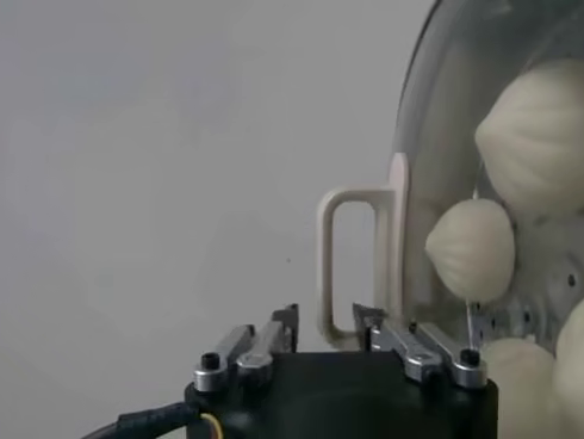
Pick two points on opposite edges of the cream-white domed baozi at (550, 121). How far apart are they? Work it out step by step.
Physical size: about 7.5 cm
Edge pixels: (550, 62), (550, 214)
Size in pixels = 214 - 62 = 152 px
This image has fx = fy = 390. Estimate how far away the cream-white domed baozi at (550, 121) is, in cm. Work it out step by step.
Distance = focal length * physical size / size in pixels = 390 * 7.5 / 152 = 19.2 cm
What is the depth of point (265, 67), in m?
0.521
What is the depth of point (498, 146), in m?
0.199
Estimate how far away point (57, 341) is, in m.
0.571
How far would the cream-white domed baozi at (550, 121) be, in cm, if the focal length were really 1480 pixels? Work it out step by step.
Distance = focal length * physical size / size in pixels = 1480 * 7.5 / 152 = 73.0 cm
